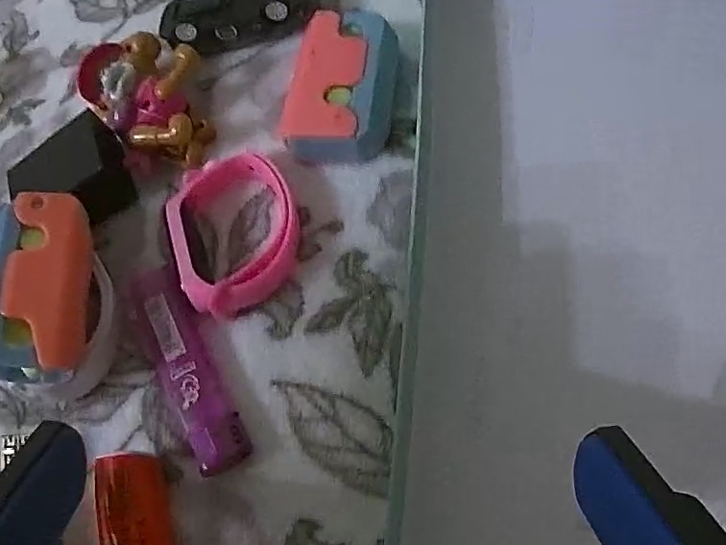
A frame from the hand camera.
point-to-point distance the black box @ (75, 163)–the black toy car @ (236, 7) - 10.4 centimeters
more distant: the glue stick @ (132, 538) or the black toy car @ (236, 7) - the black toy car
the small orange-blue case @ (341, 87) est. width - 4.3 centimeters
